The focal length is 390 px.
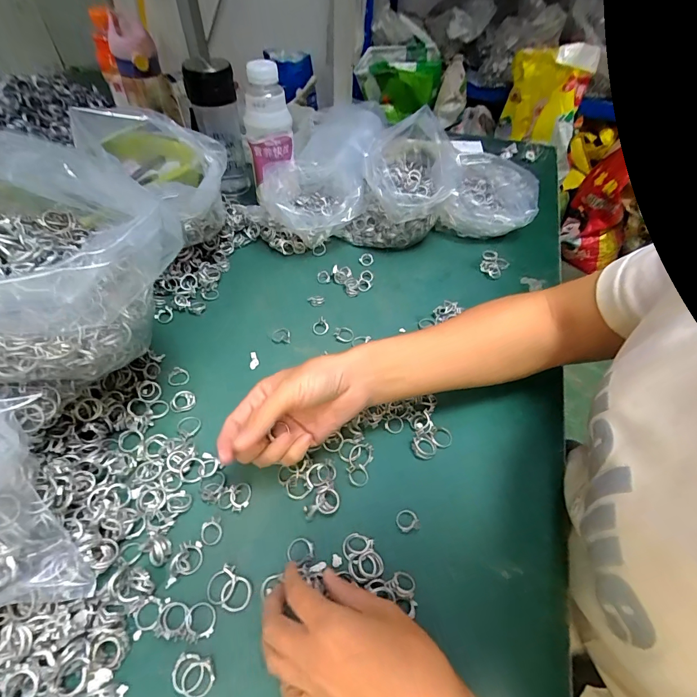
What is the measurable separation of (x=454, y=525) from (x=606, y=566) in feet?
0.44

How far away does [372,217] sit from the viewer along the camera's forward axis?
0.56 m

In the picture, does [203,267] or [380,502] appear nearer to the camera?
[380,502]

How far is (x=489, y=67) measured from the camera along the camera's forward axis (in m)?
1.53

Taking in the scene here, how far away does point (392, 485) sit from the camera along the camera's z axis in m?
0.36

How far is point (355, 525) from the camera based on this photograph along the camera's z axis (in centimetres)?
33.3

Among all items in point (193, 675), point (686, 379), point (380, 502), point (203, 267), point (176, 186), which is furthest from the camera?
point (203, 267)

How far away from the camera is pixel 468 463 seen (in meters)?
0.37

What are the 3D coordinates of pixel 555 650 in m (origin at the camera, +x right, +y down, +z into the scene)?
(0.149, 0.218, 0.281)

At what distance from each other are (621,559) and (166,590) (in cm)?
30.7

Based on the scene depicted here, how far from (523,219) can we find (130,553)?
2.023 ft

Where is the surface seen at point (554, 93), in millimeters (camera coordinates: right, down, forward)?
(726, -898, 1370)

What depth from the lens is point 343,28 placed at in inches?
29.27

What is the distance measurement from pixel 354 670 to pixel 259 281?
442 mm

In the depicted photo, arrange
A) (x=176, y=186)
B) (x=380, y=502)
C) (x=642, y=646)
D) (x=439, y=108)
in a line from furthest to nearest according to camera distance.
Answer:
(x=439, y=108) > (x=176, y=186) > (x=380, y=502) > (x=642, y=646)

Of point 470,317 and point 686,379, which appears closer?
point 686,379

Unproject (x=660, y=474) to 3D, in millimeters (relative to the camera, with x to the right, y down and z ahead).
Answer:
(165, 67, 206)

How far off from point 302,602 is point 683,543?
8.09 inches

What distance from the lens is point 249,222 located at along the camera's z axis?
584 mm

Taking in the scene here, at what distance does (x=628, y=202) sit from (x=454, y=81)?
0.84 m

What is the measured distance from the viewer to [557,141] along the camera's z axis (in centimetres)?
140.3

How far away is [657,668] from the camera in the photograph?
0.624 feet

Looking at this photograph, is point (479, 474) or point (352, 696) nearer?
point (352, 696)
